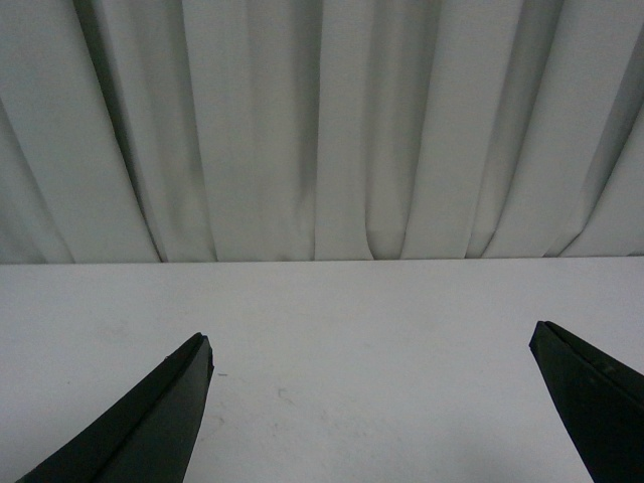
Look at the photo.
What distance separates the point at (209, 74) from the camera? (Unit: inches) No need to be exact. Approximately 17 in
How far apart are the point at (210, 146) and the point at (175, 205) in real space, point to point? (Unit: inches) No need to be exact. Approximately 4 in
Report the depth value at the point at (406, 401). (Unit: inches) No need to be exact. Approximately 15 in
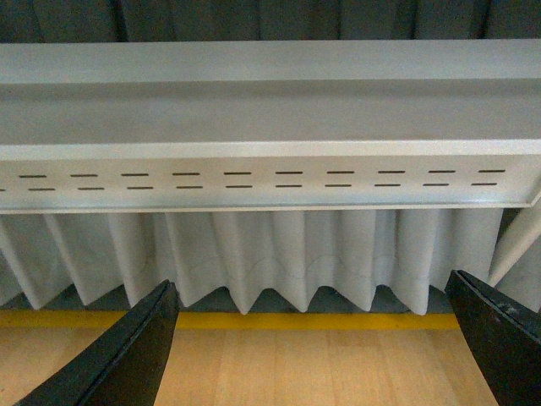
What distance separates the point at (314, 387) from the camera? (Unit: inches) No need to be exact. Approximately 26 in
How far apart are the point at (396, 16) and the point at (270, 290) in real space, point to point? (Unit: inches) No need to be exact. Approximately 24 in
Report the depth value at the point at (396, 16). (Unit: inches) No need to be exact. Approximately 22 in
